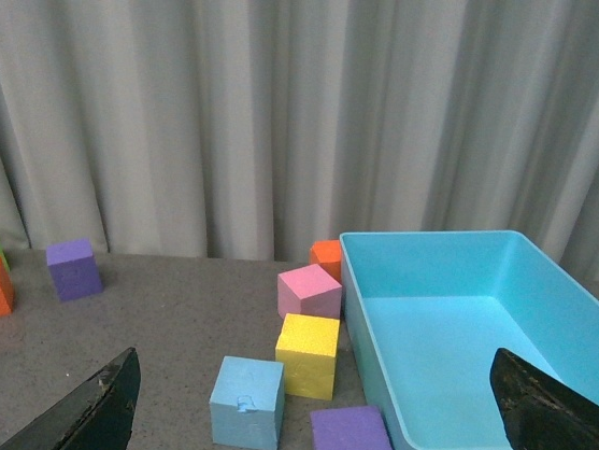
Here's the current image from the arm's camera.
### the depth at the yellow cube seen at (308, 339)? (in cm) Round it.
43 centimeters

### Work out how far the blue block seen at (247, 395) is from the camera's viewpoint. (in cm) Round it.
38 centimeters

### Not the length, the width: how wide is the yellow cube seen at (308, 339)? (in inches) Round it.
2 inches

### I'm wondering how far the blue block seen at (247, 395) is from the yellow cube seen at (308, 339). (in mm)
88 millimeters

